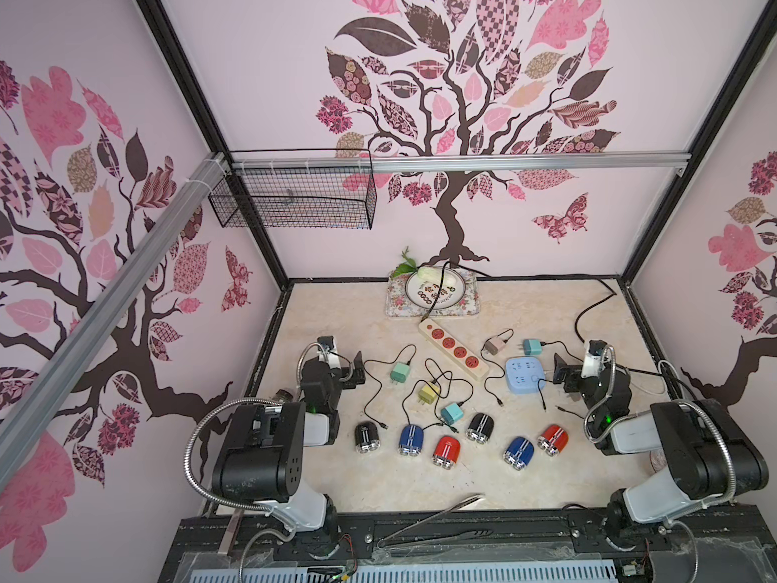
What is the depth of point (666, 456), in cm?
51.2
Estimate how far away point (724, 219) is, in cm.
85.5
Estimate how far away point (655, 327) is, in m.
1.154
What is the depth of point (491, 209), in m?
1.085
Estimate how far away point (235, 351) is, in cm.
97.2
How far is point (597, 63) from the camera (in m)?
0.791
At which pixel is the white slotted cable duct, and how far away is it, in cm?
(524, 571), 71.9 cm
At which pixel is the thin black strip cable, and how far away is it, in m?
(479, 276), 1.252 m
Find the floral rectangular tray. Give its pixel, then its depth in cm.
(397, 304), 115.9 cm
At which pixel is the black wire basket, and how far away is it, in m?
(286, 189), 0.956 m
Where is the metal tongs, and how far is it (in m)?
(459, 505), 0.789 m
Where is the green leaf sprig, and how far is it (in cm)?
(409, 267), 121.1 cm
